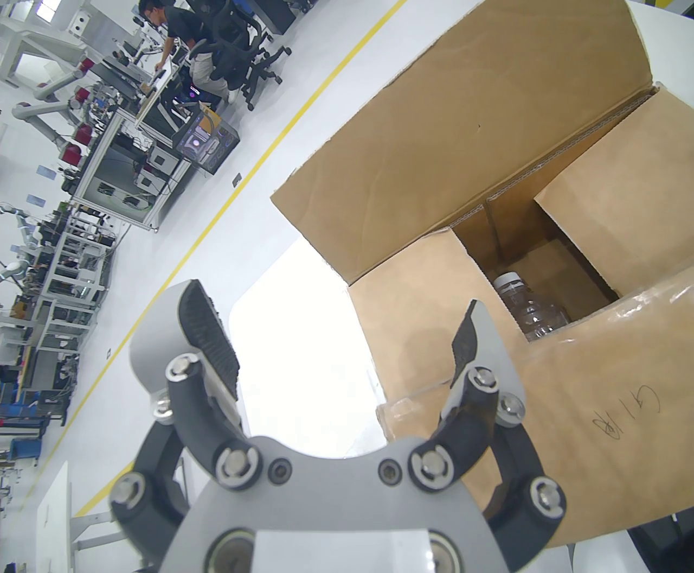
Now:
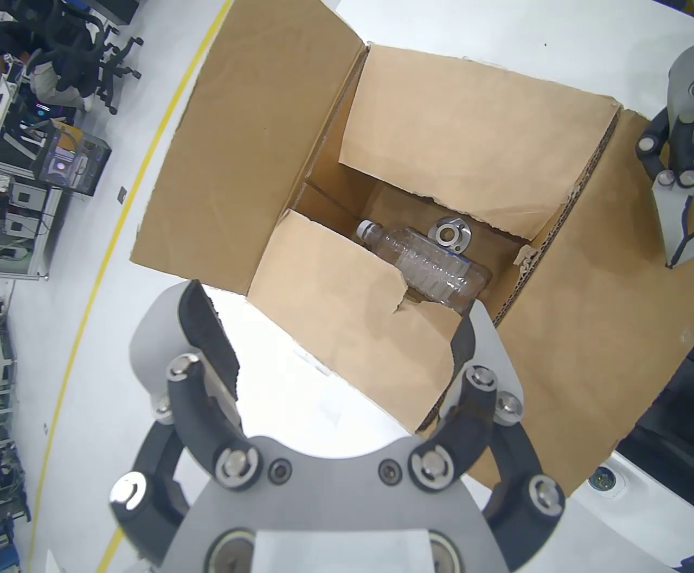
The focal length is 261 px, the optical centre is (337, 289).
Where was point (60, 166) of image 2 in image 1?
[196, 143]
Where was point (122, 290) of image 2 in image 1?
[211, 259]
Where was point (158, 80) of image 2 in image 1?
[295, 88]
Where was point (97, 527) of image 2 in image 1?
[114, 455]
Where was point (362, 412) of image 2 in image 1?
hidden
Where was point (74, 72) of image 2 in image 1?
[227, 66]
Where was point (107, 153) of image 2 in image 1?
[236, 142]
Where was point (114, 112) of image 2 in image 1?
[251, 108]
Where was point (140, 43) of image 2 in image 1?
[288, 53]
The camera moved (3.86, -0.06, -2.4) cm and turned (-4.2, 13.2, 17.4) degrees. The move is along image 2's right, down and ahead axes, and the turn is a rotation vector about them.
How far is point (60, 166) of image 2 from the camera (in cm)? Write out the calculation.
Same point in image 1: (196, 143)
Lens distortion: too large to triangulate
Depth: about 188.1 cm
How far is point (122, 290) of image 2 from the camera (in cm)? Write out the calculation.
Same point in image 1: (211, 259)
Lens distortion: too large to triangulate
Depth: about 182.6 cm
